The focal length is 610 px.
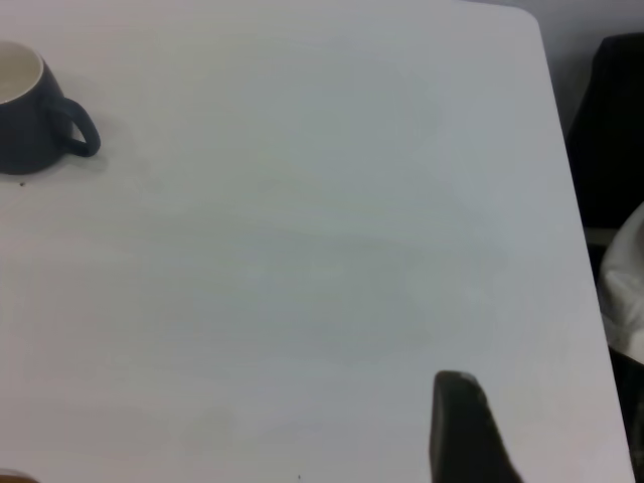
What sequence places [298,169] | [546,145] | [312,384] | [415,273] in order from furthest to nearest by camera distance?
[546,145], [298,169], [415,273], [312,384]

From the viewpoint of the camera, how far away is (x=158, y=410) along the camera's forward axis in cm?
46.6

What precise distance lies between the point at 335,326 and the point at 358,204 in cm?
13.0

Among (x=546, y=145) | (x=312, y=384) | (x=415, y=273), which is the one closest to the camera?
(x=312, y=384)

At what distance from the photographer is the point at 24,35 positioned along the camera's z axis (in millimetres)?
657

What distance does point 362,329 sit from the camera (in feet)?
1.696

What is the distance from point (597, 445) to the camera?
0.485 m

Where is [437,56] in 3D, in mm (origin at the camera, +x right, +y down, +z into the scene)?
(138, -217, 702)

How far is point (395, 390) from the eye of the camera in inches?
19.36

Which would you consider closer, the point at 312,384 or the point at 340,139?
the point at 312,384

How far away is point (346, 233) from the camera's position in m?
0.566

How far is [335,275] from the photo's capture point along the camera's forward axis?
54.2cm

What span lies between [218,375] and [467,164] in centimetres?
32.7

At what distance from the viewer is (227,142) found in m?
0.608

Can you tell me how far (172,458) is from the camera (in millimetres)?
450

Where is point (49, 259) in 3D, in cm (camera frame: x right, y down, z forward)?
(-22.6, 1.1, 52.3)

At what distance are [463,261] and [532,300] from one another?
69 mm

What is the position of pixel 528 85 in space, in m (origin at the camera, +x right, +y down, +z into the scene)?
(0.238, -0.181, 0.691)

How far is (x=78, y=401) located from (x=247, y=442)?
0.426 ft

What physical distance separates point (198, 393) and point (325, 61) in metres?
0.393

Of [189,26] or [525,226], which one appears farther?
[189,26]

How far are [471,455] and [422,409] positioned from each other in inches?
16.17
